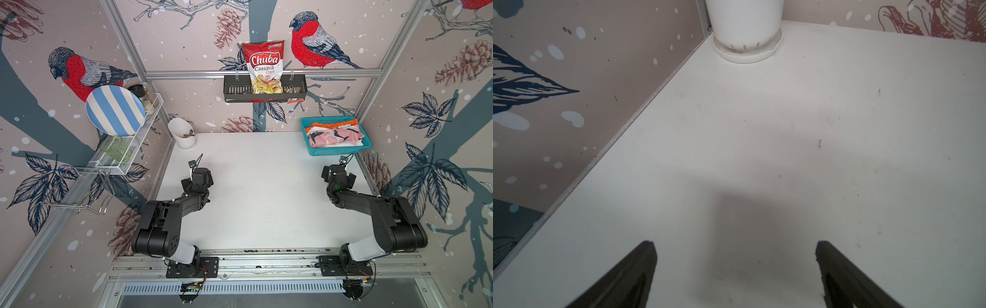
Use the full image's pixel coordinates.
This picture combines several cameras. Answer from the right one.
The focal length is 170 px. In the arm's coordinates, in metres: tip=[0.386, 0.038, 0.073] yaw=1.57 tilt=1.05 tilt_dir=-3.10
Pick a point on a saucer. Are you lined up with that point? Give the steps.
Saucer: at (743, 57)
Where the gripper would land, going straight down: (743, 257)
Gap right in the image ≈ 0.008 m
Gap up in the image ≈ 0.253 m
Image right, in the arm's axes = (cos(yaw), sin(yaw)) = (cos(1.57), sin(1.57)) = (0.001, 1.000)
Image up, in the arm's axes = (-sin(yaw), cos(yaw)) = (-1.000, 0.001)
Move = gap right * image right + gap up * image up = 0.008 * (0.001, 1.000) + 0.253 * (-1.000, 0.001) = (-0.253, 0.008) m
Goal = tip + move = (0.386, 0.038) + (-0.253, 0.008) = (0.133, 0.046) m
Distance to move = sqrt((-0.253)^2 + 0.008^2) = 0.253 m
Lined up (within 0.02 m)? 0.253 >= 0.02, so no
